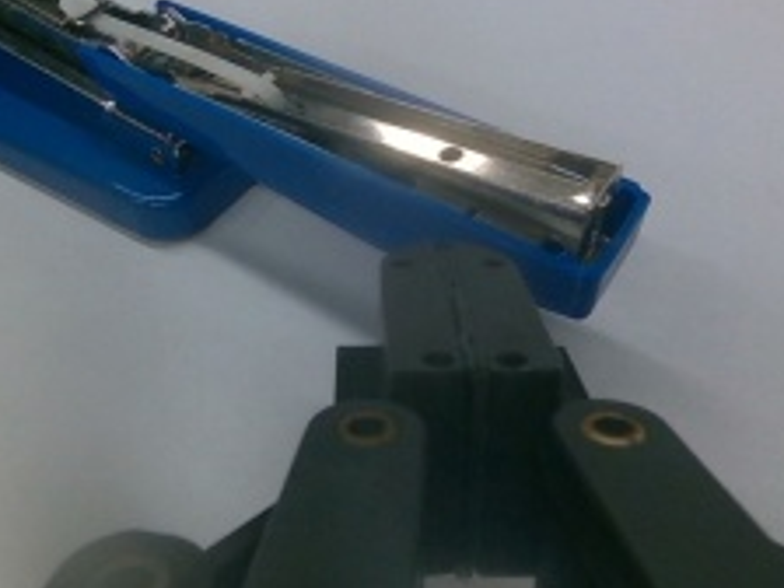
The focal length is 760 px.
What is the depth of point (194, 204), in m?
0.16
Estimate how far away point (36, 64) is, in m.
0.17
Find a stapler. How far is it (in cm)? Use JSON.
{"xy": [229, 131], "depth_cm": 14.5}
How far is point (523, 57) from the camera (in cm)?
21.0
